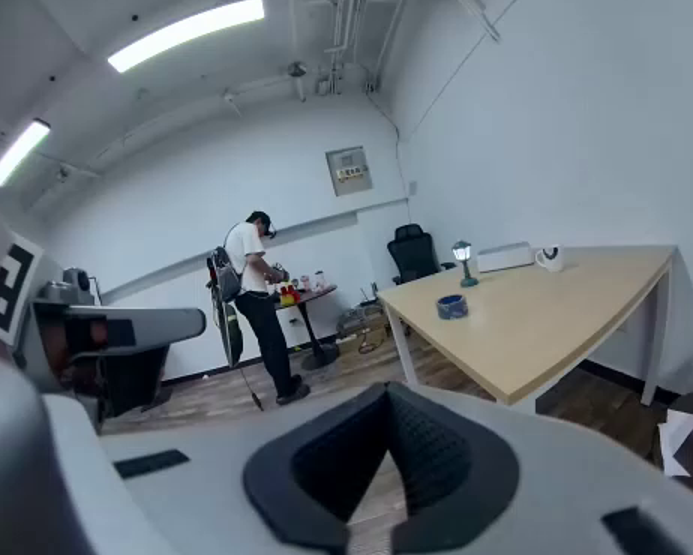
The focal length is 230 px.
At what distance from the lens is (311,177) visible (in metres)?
2.516

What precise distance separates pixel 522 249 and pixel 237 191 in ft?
9.072

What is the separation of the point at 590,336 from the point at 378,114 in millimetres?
3141

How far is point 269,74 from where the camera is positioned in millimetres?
1909

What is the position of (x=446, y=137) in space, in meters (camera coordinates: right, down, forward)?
(0.817, -1.208, 1.603)

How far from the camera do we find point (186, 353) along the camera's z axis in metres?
2.606

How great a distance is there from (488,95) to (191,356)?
12.929 ft

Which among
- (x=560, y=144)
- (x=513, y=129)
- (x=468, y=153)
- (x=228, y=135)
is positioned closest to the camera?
(x=560, y=144)

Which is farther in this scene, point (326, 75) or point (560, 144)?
point (326, 75)

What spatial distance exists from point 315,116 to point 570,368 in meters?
3.160

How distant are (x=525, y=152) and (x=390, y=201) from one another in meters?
1.775

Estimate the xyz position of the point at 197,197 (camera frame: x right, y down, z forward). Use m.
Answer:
(-1.790, -0.921, 2.410)

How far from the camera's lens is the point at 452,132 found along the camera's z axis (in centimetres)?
150.3

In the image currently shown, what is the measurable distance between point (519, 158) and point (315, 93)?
2.581 metres

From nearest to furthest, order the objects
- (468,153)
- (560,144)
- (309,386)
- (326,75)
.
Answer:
(560,144)
(468,153)
(309,386)
(326,75)

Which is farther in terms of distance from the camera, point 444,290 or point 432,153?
point 432,153

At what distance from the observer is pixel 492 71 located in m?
0.879

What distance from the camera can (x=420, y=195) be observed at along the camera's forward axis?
96.14 inches

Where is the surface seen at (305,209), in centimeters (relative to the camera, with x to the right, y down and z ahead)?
(-48.5, -77.9, 254.5)

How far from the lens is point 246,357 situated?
8.773 feet

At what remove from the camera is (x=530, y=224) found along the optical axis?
1072mm

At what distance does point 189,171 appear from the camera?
2.374m
